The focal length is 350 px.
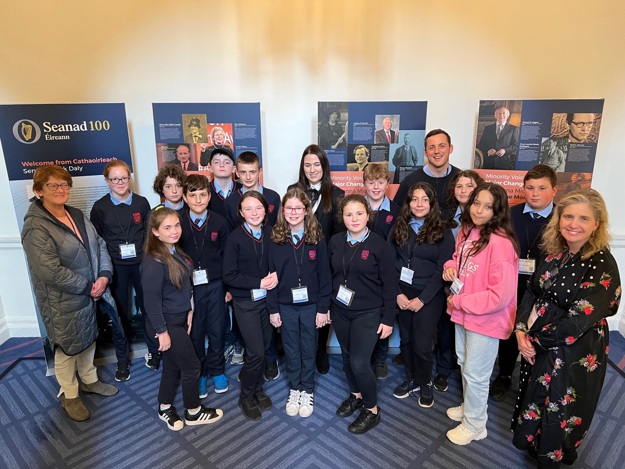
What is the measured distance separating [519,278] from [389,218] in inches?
43.7

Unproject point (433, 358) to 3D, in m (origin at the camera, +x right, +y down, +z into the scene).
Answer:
(1.03, 1.05, 3.02)

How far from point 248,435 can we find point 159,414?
29.6 inches

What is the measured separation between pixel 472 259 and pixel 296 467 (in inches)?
70.6

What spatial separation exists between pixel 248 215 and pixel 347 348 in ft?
3.97

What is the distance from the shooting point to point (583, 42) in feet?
11.9

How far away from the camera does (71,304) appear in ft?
8.75

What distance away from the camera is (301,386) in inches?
112

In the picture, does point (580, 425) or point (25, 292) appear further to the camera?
point (25, 292)

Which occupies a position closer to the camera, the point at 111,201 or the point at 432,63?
the point at 111,201

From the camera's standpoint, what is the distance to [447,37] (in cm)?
368

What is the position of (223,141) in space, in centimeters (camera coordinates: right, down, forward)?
(-93, -97, 373)

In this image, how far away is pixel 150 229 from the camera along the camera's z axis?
7.90 ft

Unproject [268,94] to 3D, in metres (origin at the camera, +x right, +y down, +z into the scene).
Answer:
(-0.48, -1.52, 3.88)

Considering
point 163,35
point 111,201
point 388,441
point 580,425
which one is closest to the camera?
point 580,425

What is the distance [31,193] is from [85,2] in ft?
6.54

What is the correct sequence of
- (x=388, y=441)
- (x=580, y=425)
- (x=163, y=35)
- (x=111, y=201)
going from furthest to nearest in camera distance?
(x=163, y=35)
(x=111, y=201)
(x=388, y=441)
(x=580, y=425)

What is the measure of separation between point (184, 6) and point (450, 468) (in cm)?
463

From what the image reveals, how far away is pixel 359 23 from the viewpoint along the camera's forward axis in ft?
12.0

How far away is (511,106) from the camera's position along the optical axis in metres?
3.52

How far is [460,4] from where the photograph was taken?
3.60m

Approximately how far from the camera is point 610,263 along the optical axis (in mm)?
1852
